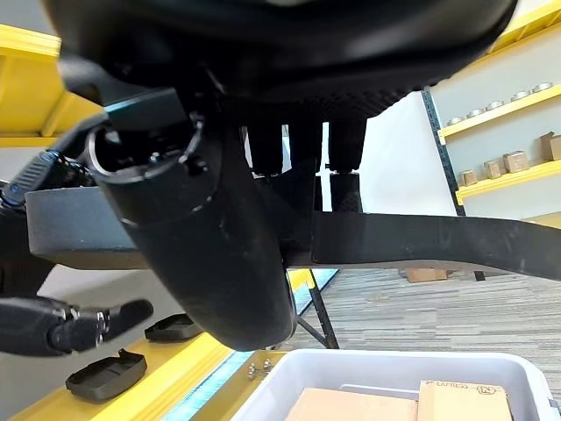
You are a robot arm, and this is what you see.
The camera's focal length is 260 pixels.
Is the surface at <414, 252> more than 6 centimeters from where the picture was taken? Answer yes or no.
Yes
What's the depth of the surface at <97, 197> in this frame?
Approximately 12 centimeters.
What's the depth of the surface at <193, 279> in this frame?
7 centimeters, roughly.
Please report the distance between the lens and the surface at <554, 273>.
11 centimeters, roughly.
